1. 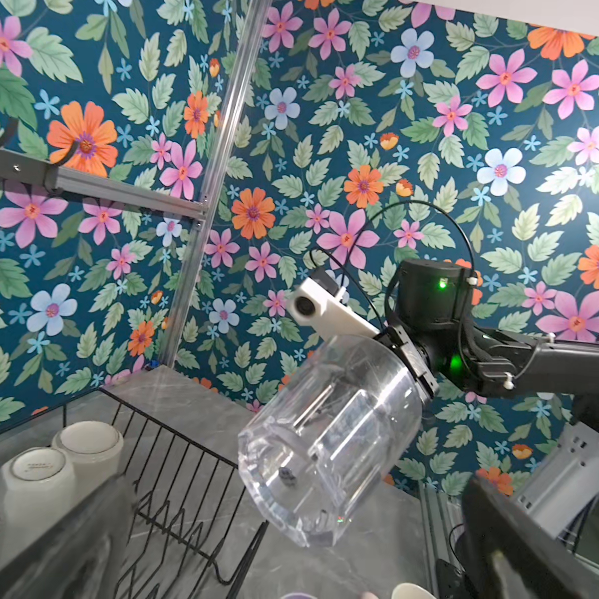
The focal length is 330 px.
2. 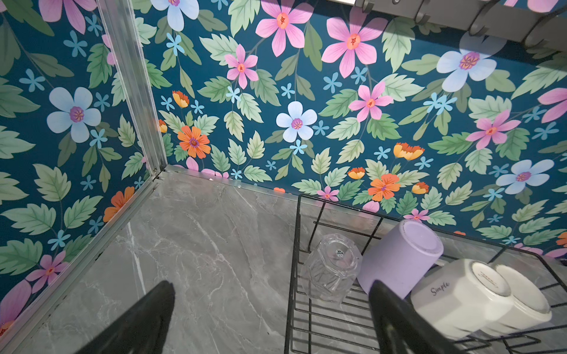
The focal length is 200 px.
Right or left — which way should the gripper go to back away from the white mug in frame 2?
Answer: left
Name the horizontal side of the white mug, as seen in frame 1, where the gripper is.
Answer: right
